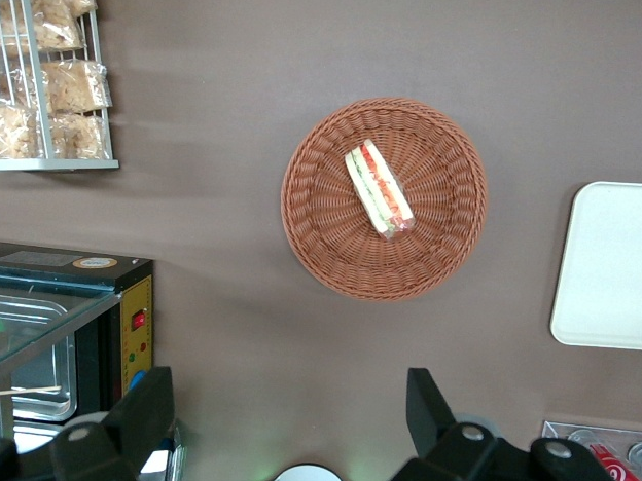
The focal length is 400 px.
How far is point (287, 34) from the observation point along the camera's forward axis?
589 millimetres

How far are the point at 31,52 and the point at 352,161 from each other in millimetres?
444

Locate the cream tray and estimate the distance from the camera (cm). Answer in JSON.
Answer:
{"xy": [609, 261], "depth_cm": 62.2}

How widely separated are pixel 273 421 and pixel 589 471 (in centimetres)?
70.3

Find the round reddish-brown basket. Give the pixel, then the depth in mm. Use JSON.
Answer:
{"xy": [320, 230], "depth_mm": 629}

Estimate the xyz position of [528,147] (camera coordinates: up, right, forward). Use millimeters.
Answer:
(140, 312, 597)

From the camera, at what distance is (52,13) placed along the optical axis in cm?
55.8

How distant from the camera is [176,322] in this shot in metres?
0.690

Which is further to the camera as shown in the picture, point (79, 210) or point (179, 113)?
point (79, 210)

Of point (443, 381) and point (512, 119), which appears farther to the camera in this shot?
point (443, 381)

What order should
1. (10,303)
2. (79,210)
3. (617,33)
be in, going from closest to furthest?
(10,303) → (617,33) → (79,210)

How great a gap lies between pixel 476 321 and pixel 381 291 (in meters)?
0.182

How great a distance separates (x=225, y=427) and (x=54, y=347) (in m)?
0.321

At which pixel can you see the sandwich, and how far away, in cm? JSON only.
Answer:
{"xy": [380, 189], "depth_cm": 52.8}

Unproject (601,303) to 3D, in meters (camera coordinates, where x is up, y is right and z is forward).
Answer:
(-0.102, 0.452, 0.636)

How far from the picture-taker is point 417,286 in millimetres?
598

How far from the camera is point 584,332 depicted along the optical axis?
64.7 centimetres

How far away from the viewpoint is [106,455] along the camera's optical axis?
94 millimetres

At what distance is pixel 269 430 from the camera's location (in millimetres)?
721

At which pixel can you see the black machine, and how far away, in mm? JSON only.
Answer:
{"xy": [63, 333], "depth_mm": 447}

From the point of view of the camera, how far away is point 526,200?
2.011ft
